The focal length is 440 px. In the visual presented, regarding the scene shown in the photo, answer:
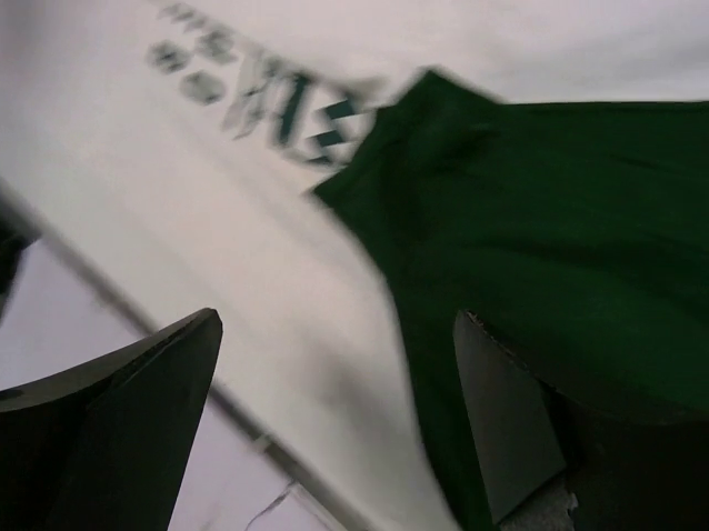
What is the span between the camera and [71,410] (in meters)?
0.071

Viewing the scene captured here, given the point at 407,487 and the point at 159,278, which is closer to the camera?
the point at 407,487

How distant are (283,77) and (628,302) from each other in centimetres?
21.2

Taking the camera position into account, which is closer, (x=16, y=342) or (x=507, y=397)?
(x=507, y=397)

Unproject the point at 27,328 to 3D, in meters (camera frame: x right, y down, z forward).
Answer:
(-0.271, 0.052, 0.356)

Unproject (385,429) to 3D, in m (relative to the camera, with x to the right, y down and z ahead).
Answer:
(0.017, 0.090, 0.237)

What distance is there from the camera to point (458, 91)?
8.38 inches

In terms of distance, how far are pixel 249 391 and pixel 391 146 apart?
171 millimetres

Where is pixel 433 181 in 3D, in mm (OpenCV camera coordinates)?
(40, -42, 220)

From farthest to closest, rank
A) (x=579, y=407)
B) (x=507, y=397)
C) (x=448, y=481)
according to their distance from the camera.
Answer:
(x=448, y=481) → (x=507, y=397) → (x=579, y=407)

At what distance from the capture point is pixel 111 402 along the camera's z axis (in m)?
0.082

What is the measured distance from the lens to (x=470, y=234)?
21.2 cm

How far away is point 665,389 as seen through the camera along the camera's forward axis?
0.181 metres

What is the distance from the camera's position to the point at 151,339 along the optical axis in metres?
0.111

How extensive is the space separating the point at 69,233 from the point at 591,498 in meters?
0.374

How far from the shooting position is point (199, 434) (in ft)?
0.937

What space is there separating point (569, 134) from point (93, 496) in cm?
21.0

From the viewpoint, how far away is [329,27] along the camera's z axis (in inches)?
9.35

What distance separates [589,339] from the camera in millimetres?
192

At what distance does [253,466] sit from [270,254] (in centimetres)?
13.3

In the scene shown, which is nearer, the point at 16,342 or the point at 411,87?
the point at 411,87

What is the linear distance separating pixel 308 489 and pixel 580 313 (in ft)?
0.602

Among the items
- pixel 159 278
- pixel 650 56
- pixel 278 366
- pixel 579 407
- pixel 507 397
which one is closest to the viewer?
pixel 579 407
